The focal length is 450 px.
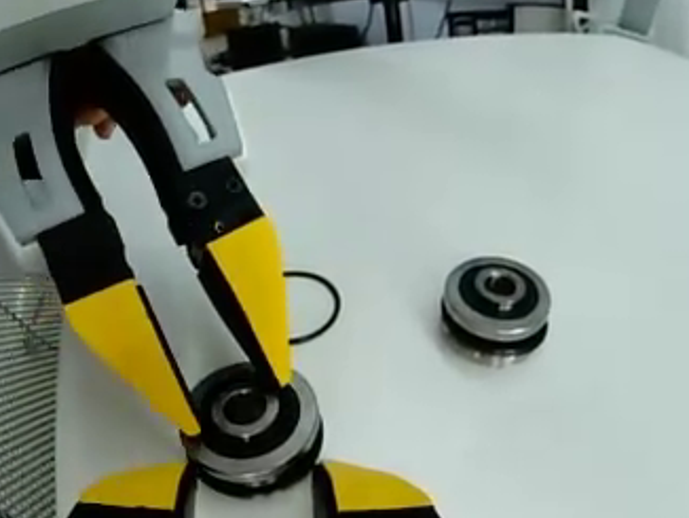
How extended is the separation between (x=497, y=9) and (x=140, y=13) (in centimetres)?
229.2

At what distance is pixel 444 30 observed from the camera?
1.95 metres

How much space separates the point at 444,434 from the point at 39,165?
0.487 feet

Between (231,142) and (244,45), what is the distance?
144.68 inches

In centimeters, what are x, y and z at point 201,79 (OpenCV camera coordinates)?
(-4.5, -5.9, 13.1)

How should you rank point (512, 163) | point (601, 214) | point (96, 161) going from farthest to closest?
point (96, 161) → point (512, 163) → point (601, 214)

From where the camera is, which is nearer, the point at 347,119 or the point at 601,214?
the point at 601,214

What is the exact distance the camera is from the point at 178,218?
0.12 metres

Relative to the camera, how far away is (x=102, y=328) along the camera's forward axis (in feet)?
0.33

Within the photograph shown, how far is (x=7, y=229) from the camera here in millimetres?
97

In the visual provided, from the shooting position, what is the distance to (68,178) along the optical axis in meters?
0.11

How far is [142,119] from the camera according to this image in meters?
0.13

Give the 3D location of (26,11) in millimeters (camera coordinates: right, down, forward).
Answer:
(-80, -66, 81)

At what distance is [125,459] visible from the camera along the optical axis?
0.12 m

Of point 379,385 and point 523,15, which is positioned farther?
point 523,15

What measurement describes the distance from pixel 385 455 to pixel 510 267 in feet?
0.28

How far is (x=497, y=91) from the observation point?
426 millimetres
